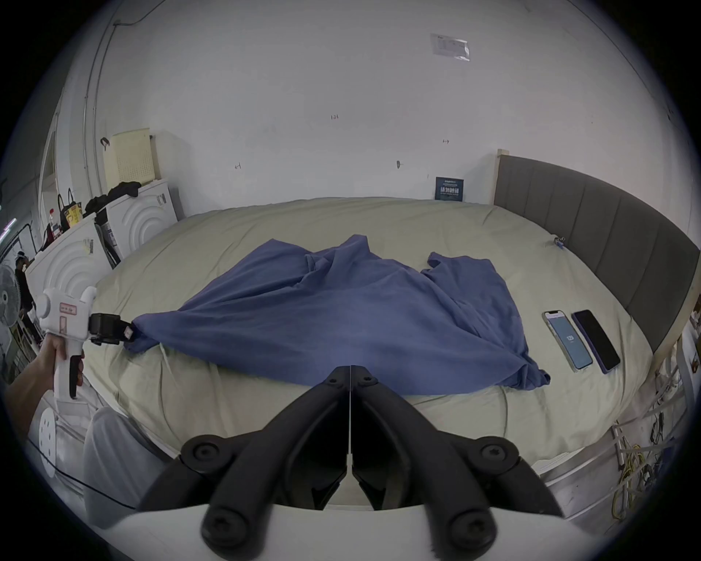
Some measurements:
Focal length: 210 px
Measure how far the point at (434,240) and the point at (413,167) are from each other. Measure in cm.
Answer: approximately 70.9 centimetres
Let me know the depth of the point at (488,342). Measure in cm.
Answer: approximately 24.3 centimetres
Identify the one closer to the camera: the point at (233,118) or the point at (434,240).
Answer: the point at (434,240)
